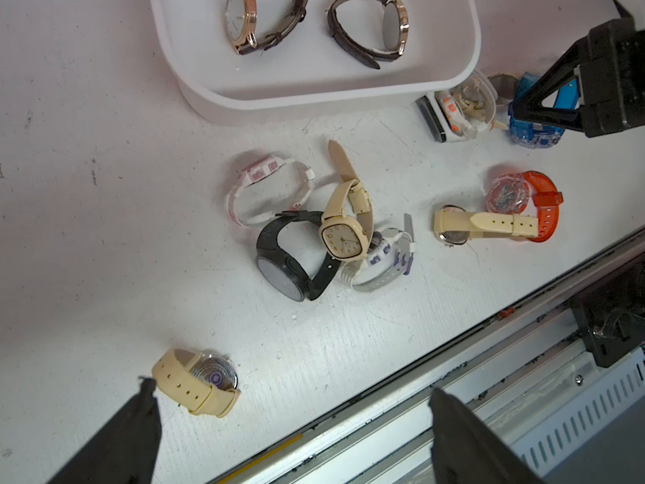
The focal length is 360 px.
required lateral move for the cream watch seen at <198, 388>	left
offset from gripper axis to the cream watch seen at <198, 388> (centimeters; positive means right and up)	-4.8, -7.5
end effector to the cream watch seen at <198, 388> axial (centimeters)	6.7
